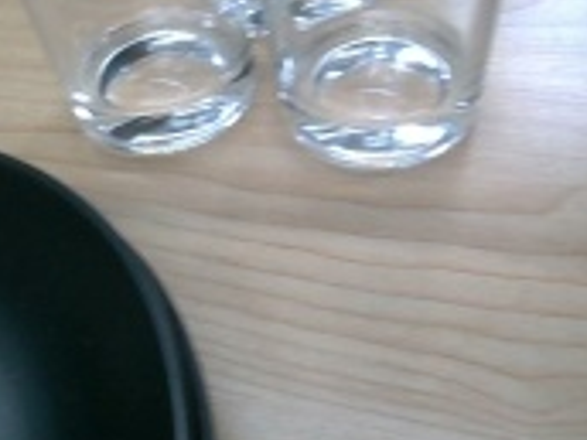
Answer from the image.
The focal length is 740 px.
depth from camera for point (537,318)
18.9 centimeters.
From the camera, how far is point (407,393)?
It's about 17.8 centimeters away.
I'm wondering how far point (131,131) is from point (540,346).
~13.5 centimeters
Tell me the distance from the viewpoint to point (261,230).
Its depth is about 21.6 centimeters.
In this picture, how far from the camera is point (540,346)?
It's roughly 18.3 centimeters from the lens.
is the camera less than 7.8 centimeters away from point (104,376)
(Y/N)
N
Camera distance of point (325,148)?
The camera is 22.7 centimeters from point (325,148).
